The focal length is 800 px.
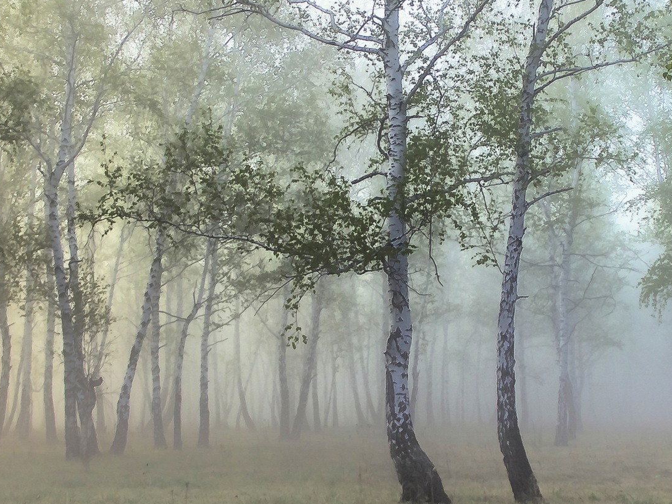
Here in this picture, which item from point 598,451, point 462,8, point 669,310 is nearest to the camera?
point 462,8

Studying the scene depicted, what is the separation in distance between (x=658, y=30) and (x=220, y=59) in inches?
563

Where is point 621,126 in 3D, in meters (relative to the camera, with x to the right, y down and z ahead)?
(6.03, -2.64, 16.39)

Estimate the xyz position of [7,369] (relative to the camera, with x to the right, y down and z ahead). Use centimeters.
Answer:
(-1073, 382, 2739)

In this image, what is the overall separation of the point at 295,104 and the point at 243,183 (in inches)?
593

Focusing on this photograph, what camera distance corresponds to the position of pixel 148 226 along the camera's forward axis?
507 inches

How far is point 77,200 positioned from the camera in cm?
2672

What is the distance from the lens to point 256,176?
1260 centimetres

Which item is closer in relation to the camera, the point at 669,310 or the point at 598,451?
the point at 598,451

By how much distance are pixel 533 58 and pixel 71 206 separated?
15.6 meters

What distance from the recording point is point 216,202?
12.7m

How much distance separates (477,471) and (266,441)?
13.2 m

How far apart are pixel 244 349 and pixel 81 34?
163ft

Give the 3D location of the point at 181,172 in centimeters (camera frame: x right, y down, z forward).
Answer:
(-243, -128, 1294)

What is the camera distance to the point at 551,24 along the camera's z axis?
26.2 m

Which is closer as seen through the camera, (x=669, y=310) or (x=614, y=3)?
(x=614, y=3)

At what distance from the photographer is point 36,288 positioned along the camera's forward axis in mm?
24535

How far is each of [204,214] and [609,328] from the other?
39.1 metres

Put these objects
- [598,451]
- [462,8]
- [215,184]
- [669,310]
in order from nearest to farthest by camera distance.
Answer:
[215,184] → [462,8] → [598,451] → [669,310]

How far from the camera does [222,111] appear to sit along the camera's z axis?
3153cm

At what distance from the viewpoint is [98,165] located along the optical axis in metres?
36.0

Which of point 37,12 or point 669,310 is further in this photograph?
point 669,310

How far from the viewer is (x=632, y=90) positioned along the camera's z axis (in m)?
34.5
